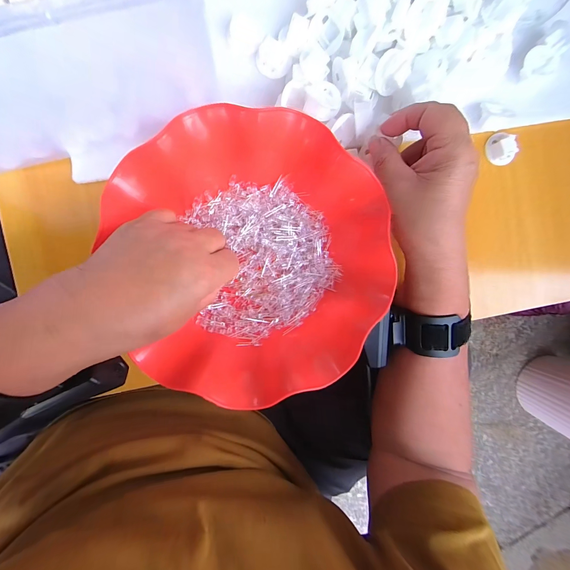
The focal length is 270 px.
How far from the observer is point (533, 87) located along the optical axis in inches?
10.71

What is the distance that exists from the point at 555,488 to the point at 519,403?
0.939 feet

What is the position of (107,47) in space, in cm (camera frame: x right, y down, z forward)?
(-13.9, -18.6, 21.2)

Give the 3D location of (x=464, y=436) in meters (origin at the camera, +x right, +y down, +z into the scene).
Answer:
(0.161, 0.135, 0.242)

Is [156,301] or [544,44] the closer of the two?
[156,301]

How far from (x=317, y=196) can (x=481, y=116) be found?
0.187m

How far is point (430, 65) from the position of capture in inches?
9.80

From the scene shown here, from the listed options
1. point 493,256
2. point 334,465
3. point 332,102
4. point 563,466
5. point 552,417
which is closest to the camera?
point 332,102

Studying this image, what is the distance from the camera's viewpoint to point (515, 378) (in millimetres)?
829

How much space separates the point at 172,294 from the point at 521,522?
49.62 inches

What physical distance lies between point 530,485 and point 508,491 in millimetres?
69

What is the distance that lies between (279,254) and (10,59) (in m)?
0.262

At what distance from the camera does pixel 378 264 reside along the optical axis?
230 mm

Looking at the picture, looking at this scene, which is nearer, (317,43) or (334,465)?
(317,43)

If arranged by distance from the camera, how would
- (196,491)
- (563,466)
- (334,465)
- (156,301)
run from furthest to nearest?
(563,466), (334,465), (196,491), (156,301)

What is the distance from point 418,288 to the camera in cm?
22.0

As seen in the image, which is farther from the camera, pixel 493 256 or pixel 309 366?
pixel 493 256

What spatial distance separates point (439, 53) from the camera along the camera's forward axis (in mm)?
248

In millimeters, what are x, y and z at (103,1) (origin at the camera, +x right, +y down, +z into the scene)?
(-134, -208, 198)

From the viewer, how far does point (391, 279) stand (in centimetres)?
22.0

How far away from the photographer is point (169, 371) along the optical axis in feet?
0.699

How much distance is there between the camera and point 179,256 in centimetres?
17.8

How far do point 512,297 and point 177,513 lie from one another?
368 millimetres
